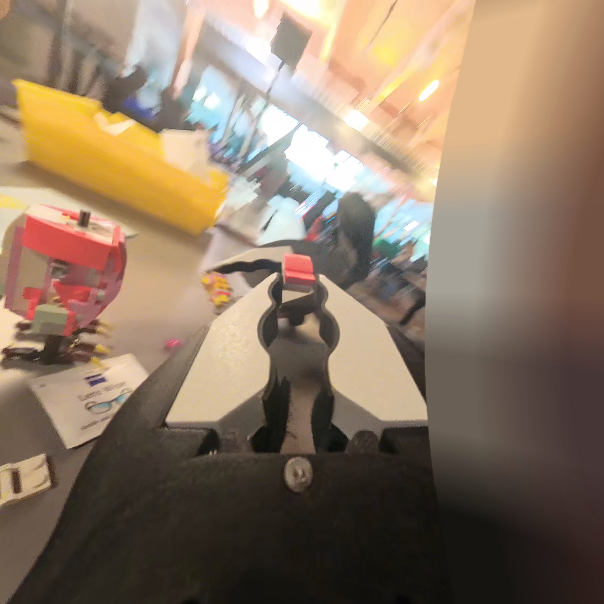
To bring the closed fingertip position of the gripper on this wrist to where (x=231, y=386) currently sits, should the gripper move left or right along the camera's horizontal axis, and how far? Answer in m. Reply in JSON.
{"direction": "left", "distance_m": 0.020}

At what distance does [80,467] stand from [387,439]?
5.80 inches

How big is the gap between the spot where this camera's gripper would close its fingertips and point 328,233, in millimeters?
3542

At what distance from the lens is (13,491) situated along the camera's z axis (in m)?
0.102

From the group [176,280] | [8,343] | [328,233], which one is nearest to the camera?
[8,343]

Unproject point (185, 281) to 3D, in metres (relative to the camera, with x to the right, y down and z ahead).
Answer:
(-0.144, -0.025, 0.314)

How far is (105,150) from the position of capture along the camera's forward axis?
15.43 inches

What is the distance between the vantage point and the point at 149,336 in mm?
212

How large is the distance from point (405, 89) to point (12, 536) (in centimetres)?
669.2

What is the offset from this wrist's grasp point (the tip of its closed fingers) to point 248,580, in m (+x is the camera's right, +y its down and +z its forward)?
(-0.008, 0.057, -0.114)

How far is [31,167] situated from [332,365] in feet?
1.807

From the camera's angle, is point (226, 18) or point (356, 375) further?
point (226, 18)

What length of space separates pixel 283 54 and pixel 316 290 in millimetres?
2708

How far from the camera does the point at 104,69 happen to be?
2443 millimetres

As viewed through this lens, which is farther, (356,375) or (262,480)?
(356,375)

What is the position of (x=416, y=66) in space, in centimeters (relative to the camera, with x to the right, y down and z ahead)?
(162.8, -334.8, 360.8)

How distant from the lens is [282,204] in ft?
6.353

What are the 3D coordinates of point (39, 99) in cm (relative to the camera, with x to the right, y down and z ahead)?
(-36.3, -28.0, 35.1)

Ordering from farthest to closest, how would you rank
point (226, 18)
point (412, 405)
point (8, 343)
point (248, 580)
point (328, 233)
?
point (226, 18)
point (328, 233)
point (8, 343)
point (412, 405)
point (248, 580)

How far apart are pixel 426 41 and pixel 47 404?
4759 millimetres

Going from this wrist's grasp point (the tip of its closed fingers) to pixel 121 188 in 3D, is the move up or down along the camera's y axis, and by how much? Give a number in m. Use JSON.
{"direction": "up", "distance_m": 0.175}

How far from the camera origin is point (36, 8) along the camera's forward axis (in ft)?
10.434

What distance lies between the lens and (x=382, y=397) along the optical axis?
0.228ft

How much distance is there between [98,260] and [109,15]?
722.6cm

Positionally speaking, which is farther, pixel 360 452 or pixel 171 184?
pixel 171 184

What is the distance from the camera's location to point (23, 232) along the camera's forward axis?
0.392 feet

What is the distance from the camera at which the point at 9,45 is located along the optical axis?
3.751m
